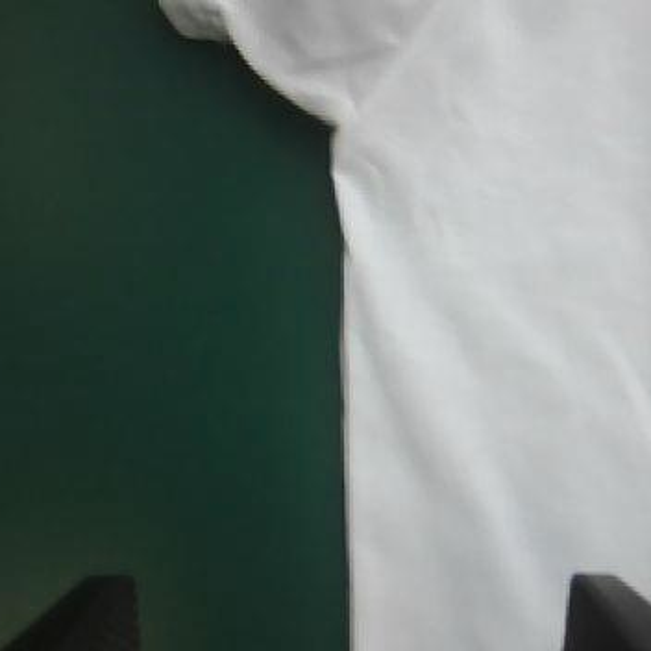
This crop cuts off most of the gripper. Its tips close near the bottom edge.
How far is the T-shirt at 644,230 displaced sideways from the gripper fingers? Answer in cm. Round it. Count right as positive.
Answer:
8
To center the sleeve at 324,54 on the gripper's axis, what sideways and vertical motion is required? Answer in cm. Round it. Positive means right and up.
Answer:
(-1, 7)
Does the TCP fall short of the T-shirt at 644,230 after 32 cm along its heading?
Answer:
No.
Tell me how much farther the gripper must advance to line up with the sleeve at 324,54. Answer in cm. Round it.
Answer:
18
